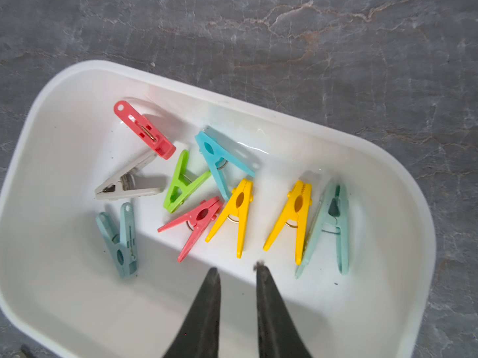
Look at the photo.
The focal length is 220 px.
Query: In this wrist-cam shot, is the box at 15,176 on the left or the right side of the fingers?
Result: Left, judging by the image.
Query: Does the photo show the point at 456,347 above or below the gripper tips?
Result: In the photo, the point at 456,347 is below the gripper tips.
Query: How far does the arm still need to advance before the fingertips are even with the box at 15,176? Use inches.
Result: 2.4 in from the fingertips.
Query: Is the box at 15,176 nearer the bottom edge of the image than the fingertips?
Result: No.
